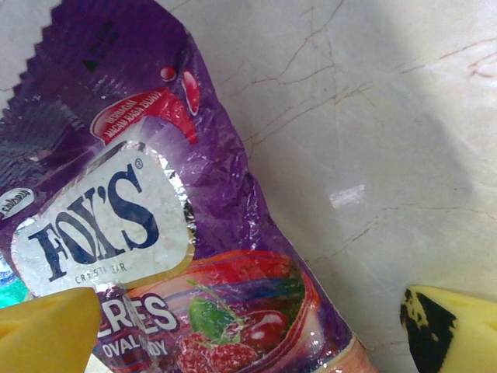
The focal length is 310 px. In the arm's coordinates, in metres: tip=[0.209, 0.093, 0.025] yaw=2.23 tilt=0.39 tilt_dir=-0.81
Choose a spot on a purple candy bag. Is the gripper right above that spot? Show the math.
Purple candy bag: pixel (194, 256)
Where the gripper would land: (249, 302)
Error right in the image ≈ -0.008 m
Error up in the image ≈ 0.028 m
Image right, in the arm's axes = (cos(yaw), sin(yaw)) = (cos(2.23), sin(2.23)) = (-0.612, 0.790)
Image up, in the arm's axes = (-sin(yaw), cos(yaw)) = (-0.790, -0.612)
Move = error right · image right + error up · image up = -0.008 · (-0.612, 0.790) + 0.028 · (-0.790, -0.612) = (-0.017, -0.023) m
Goal = tip + move = (0.209, 0.093) + (-0.017, -0.023) = (0.192, 0.070) m
Length of the move = √((-0.017)² + (-0.023)²) = 0.029 m
Lined up (within 0.02 m)? 0.029 ≥ 0.02, so no
